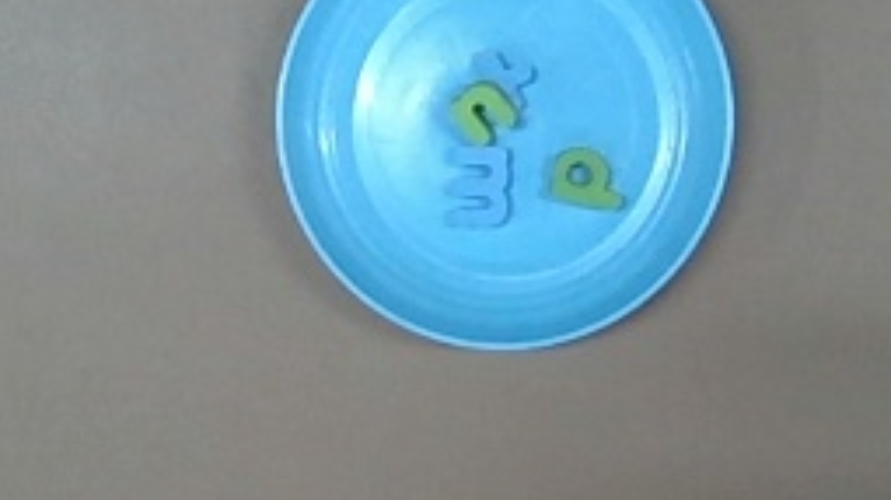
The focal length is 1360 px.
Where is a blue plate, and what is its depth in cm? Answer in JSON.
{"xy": [375, 190], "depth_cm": 61.3}
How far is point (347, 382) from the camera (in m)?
0.628
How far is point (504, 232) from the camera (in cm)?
61.4
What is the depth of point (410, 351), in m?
0.626
